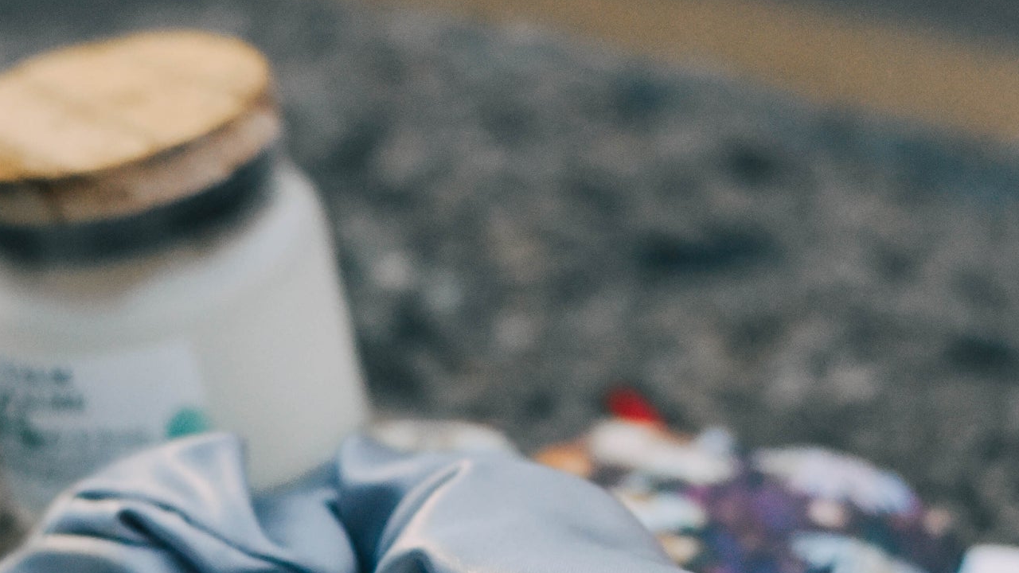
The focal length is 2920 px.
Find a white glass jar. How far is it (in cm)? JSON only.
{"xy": [142, 263], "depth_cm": 48.3}
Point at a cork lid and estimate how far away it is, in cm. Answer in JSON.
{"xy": [106, 129], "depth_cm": 48.5}
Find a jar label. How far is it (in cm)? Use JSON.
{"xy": [84, 412], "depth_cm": 49.1}
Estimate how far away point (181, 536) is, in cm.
43.6
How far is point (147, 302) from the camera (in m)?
0.483
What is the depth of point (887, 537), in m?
0.478
